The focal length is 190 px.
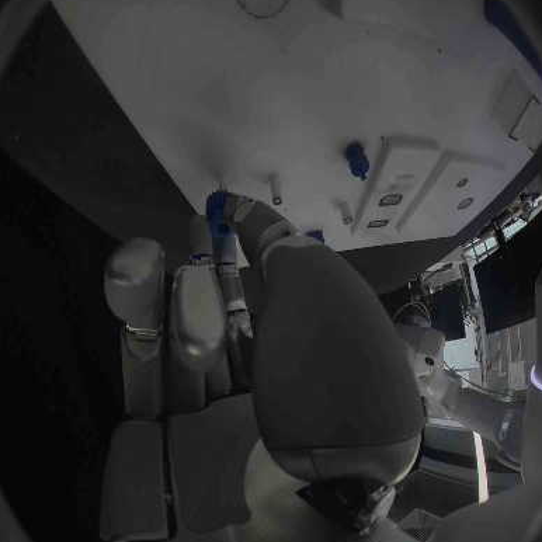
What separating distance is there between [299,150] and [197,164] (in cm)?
7.2

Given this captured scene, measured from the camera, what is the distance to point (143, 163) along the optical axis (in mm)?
108

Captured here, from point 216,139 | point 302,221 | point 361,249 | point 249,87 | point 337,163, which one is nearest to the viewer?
point 249,87

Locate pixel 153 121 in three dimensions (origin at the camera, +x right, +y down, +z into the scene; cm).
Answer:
(-6.7, -7.1, 8.4)

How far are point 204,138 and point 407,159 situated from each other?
14.6 centimetres

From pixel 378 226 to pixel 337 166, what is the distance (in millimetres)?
99

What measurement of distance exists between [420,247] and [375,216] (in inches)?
7.70

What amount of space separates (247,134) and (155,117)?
0.06 meters

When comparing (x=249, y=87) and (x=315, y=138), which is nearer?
(x=249, y=87)

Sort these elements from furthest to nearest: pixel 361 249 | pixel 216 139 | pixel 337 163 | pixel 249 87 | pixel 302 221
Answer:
pixel 361 249
pixel 302 221
pixel 337 163
pixel 216 139
pixel 249 87

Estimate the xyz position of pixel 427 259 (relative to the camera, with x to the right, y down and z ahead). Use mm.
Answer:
(355, -25, 343)

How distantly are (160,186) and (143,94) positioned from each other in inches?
2.64

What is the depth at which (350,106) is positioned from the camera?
0.09 metres

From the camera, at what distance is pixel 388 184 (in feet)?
0.45

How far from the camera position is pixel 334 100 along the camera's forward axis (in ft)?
0.29

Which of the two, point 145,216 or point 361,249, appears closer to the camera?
point 145,216

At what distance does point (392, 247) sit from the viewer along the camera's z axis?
279 mm

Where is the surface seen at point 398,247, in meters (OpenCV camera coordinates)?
(0.216, -0.033, 0.279)

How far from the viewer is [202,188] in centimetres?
13.8

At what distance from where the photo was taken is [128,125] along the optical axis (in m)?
0.08

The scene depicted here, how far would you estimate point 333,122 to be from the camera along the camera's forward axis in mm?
102

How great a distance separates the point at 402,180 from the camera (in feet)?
0.44

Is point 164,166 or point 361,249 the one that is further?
point 361,249
